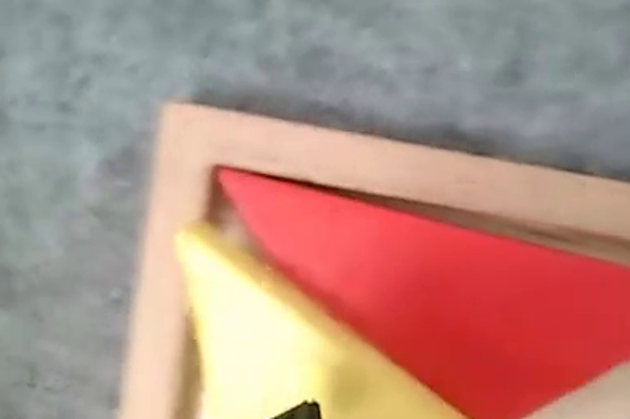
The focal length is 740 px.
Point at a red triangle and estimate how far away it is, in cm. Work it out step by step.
Pixel: (504, 322)
Opposite edges: (436, 392), (476, 232)
Apparent span = sqrt((476 - 436)^2 + (392 - 232)^2) = 165 px
Actual span ≈ 3.1 cm
Depth = focal length * actual span / apparent span = 740 * 3.1 / 165 = 13.9 cm
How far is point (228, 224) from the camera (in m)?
0.143
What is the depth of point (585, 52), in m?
0.138
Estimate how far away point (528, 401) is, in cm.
13.9
